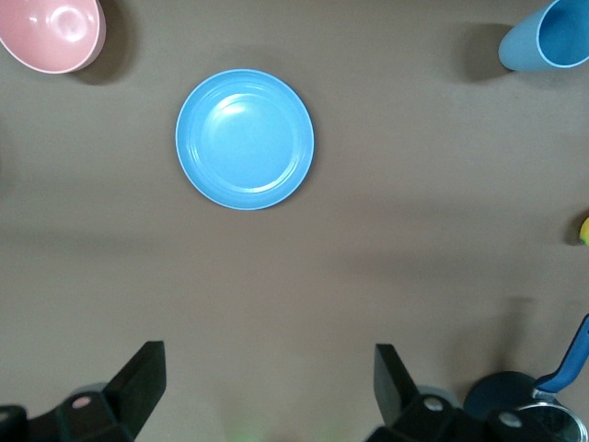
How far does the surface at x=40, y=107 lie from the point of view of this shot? 52.2 centimetres
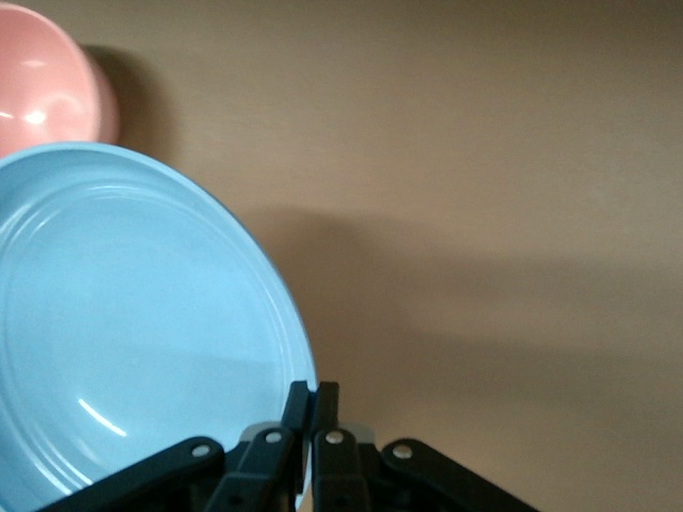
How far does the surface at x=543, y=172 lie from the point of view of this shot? 30.5 centimetres
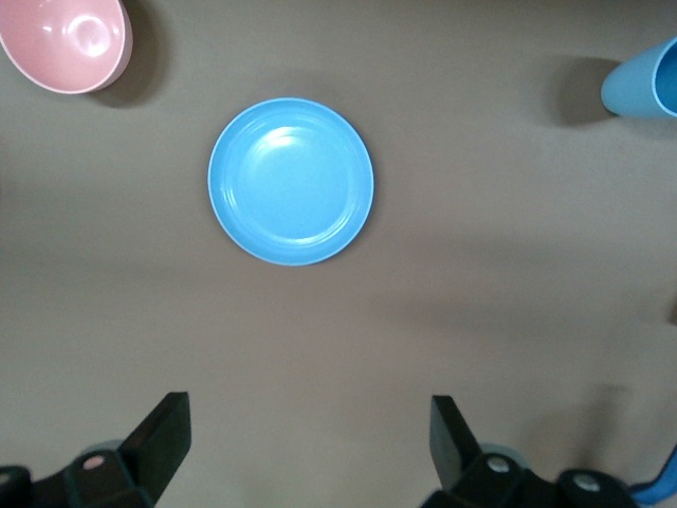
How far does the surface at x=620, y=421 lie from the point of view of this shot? 58.9 centimetres
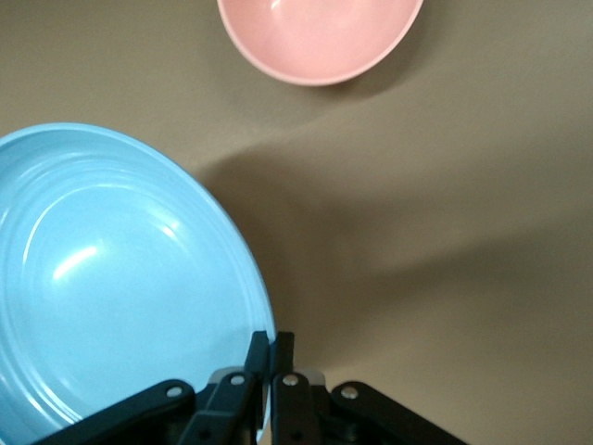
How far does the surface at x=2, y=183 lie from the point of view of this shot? 15.8 centimetres
